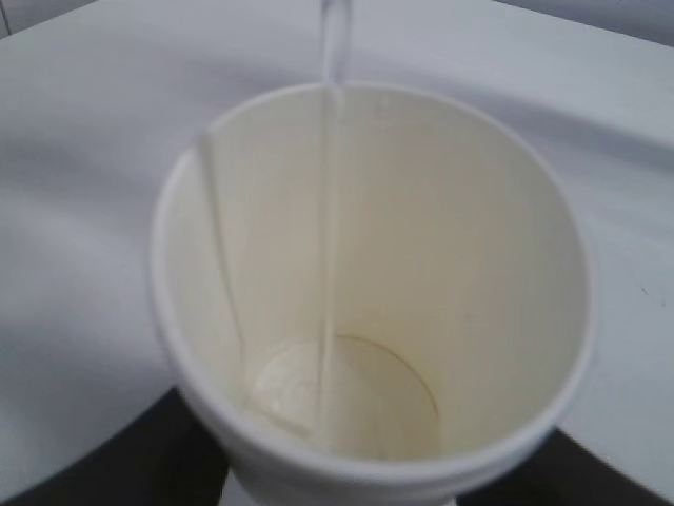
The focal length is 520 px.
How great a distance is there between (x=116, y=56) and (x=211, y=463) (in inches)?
12.78

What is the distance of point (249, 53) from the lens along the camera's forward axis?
38.4 cm

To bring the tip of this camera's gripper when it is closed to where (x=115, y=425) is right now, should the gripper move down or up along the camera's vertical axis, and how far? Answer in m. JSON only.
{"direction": "down", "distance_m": 0.032}

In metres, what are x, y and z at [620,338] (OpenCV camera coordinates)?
(0.135, 0.048, 0.251)

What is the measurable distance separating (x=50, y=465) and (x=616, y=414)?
8.56 inches

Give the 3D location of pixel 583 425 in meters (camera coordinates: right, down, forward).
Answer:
(0.101, 0.077, 0.215)

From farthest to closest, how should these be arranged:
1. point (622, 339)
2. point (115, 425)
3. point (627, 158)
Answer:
point (627, 158) > point (622, 339) > point (115, 425)

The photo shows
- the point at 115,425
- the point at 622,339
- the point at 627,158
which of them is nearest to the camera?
the point at 115,425

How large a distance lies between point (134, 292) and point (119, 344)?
25mm

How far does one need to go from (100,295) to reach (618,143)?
35.7 centimetres

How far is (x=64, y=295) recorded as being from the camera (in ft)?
0.691

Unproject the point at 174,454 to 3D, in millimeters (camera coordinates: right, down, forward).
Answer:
(-24, 31, 76)

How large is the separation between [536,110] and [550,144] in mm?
45

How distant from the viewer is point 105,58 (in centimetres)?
33.3

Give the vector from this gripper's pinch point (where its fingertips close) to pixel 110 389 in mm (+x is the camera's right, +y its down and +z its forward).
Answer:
(-86, 22, 69)

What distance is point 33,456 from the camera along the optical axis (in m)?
0.168

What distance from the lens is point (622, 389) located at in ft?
0.757

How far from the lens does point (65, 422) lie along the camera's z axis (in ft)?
0.583

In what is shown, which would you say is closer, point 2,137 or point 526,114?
point 2,137

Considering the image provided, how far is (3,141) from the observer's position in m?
0.261

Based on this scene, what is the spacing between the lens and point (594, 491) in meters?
0.070

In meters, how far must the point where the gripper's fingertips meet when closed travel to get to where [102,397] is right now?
0.112

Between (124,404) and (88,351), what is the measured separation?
2.7 cm

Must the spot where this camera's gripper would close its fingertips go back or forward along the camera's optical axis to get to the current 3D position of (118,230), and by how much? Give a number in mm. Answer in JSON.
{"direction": "forward", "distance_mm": 120}

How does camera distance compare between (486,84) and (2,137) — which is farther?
(486,84)

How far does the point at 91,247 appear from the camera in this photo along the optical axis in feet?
0.754

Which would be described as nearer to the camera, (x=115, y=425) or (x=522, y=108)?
(x=115, y=425)
